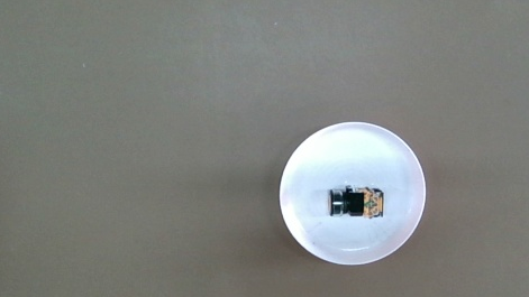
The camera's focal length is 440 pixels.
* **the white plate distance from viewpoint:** 0.557 m
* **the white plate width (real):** 0.184 m
